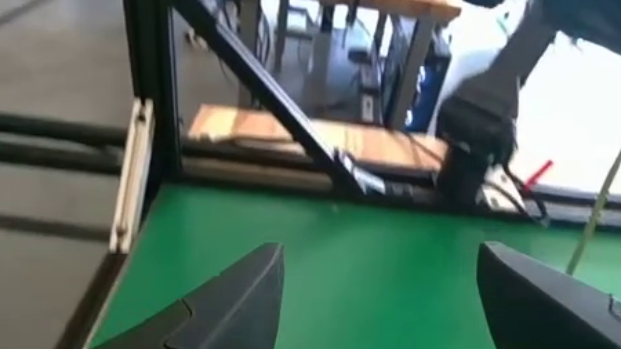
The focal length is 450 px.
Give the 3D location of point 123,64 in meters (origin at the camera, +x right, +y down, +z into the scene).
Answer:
(-0.974, -0.578, 2.459)

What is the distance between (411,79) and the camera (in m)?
1.607

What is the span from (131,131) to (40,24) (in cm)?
277.4

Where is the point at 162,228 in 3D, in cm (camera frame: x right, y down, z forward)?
(-15.4, 5.7, 48.3)

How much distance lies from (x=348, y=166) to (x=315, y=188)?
49 millimetres

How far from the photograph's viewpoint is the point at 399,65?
1729 millimetres

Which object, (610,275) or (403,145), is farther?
(403,145)

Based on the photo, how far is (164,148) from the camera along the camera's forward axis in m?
0.509

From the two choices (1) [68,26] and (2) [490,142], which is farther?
(1) [68,26]

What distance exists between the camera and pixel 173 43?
44.3 centimetres

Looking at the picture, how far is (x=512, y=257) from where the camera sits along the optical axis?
9.2 cm

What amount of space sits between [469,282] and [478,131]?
16.4cm

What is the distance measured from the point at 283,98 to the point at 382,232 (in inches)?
7.41

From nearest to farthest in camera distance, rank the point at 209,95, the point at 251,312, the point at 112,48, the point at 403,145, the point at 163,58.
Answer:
1. the point at 251,312
2. the point at 163,58
3. the point at 403,145
4. the point at 209,95
5. the point at 112,48

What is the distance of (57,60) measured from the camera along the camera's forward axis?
94.85 inches

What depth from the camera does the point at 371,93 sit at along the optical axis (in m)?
2.110

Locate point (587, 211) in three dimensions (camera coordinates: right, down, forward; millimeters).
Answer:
(375, 50, 573)

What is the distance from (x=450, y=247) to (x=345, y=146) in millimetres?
214

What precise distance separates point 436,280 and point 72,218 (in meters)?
1.492

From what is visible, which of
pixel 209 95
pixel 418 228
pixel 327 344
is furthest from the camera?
pixel 209 95

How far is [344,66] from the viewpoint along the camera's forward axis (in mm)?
2395

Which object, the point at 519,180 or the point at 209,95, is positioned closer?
the point at 519,180

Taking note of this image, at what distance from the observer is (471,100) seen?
48.6cm
